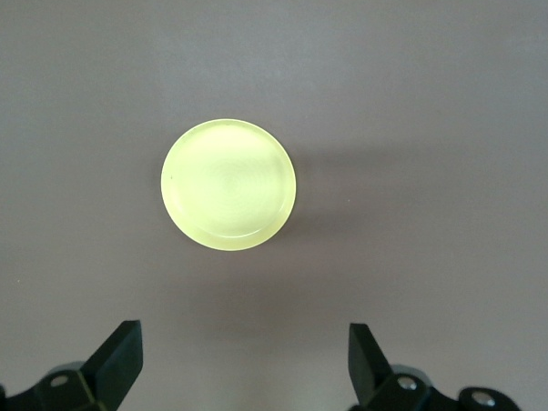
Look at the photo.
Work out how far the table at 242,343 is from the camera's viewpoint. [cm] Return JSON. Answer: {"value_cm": 56.8}
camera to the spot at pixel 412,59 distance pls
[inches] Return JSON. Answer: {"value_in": 18.0}
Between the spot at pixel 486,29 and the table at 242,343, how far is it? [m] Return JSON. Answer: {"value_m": 0.566}
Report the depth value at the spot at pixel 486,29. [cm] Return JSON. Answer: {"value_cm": 44.7}
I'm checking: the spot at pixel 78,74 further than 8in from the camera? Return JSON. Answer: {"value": true}
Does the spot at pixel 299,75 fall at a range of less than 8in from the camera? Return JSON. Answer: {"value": false}
